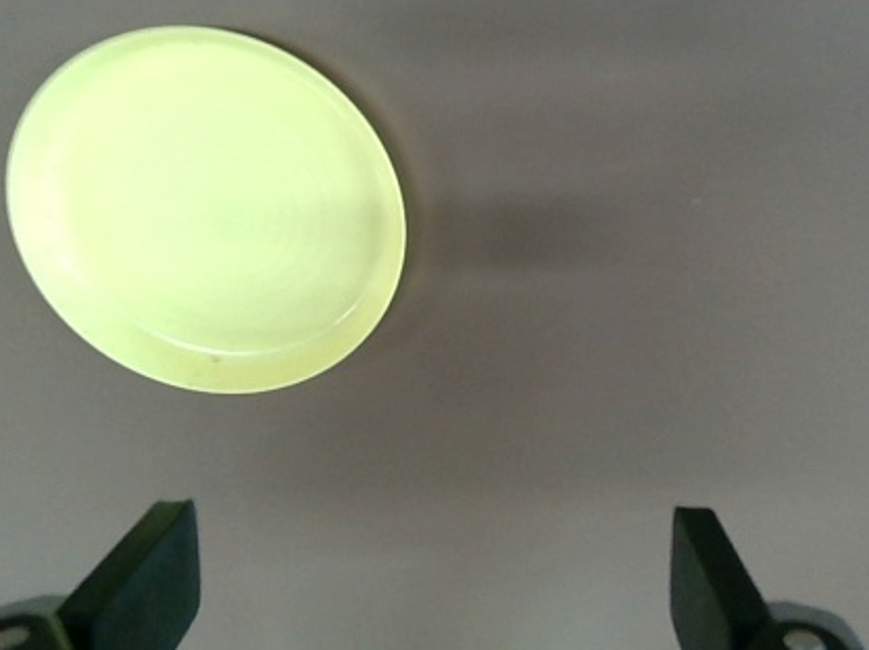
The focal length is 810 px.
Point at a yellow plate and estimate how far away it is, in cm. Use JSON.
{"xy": [209, 221], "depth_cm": 39.5}
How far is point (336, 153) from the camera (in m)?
0.38
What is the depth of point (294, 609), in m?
0.50
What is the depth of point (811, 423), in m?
0.44
